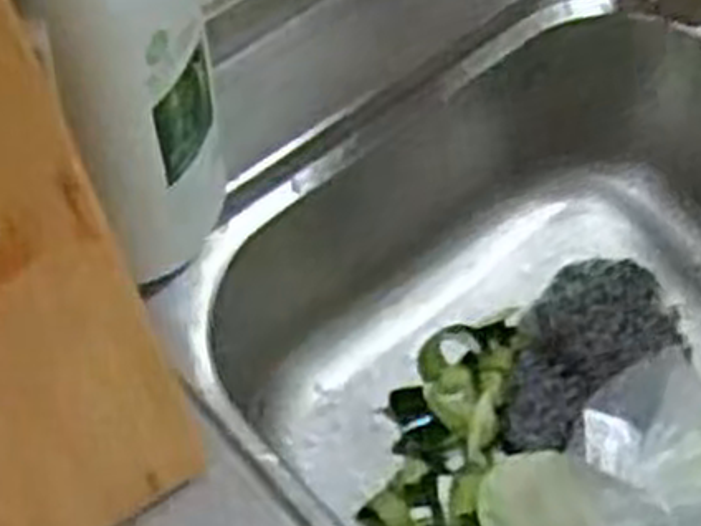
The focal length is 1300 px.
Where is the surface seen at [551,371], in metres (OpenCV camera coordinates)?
(0.123, 0.066, 0.790)

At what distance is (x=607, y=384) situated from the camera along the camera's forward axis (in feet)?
2.536

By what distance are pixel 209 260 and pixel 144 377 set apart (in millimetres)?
122

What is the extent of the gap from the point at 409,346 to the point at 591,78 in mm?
208

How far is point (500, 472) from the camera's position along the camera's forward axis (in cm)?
77.9

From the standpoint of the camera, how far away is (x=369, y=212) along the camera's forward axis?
802 millimetres

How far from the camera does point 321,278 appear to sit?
2.589 ft

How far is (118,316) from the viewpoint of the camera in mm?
520

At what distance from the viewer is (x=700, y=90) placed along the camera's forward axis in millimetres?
799

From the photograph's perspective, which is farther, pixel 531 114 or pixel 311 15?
pixel 531 114

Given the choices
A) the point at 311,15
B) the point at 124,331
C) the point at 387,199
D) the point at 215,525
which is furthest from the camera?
the point at 387,199

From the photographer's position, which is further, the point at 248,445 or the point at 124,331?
the point at 248,445

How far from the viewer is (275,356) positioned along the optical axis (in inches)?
30.51

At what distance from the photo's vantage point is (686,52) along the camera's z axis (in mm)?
796

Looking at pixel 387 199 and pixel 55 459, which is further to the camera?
pixel 387 199

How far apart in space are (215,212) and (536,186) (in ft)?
0.896

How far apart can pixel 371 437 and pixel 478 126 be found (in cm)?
20.7

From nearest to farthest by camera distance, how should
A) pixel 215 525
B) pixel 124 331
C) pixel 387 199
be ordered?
1. pixel 124 331
2. pixel 215 525
3. pixel 387 199

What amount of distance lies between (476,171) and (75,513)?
1.223ft

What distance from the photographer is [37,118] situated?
454 mm

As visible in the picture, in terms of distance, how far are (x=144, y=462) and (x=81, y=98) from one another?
160 mm

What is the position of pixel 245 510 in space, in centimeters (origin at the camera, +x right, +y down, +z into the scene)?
(-4.6, 11.0, 59.2)

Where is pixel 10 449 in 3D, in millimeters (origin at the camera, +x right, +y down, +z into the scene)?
(-133, 72, 526)
